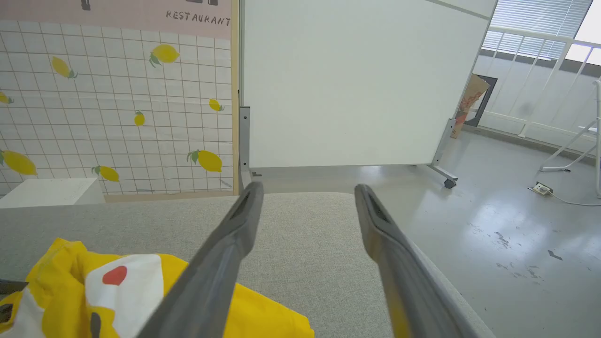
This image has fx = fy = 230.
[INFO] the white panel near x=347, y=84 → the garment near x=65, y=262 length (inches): 41
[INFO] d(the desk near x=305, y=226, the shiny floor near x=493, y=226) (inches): 43
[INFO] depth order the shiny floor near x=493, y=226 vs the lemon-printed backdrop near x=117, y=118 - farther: shiny floor
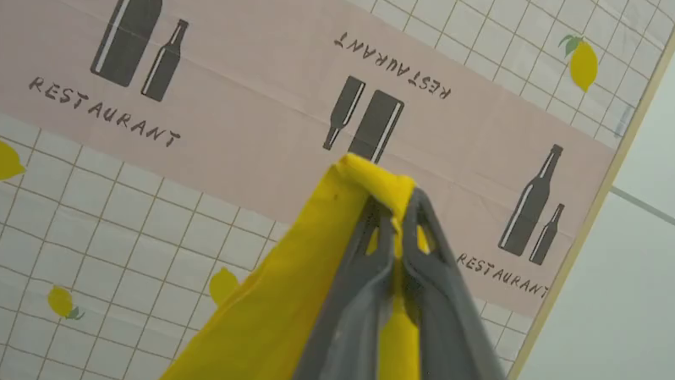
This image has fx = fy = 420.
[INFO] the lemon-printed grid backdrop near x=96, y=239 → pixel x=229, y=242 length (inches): 6
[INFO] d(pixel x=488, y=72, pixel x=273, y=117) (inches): 12
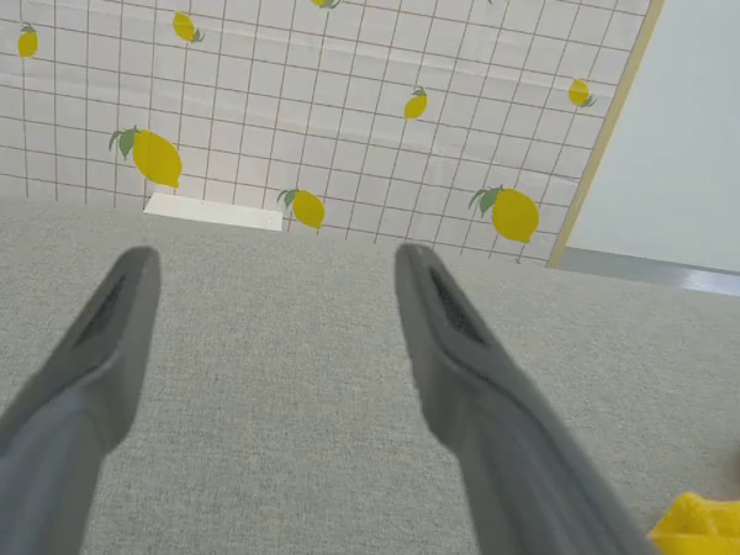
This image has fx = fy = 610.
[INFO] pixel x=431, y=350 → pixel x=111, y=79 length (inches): 36
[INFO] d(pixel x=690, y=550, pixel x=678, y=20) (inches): 42
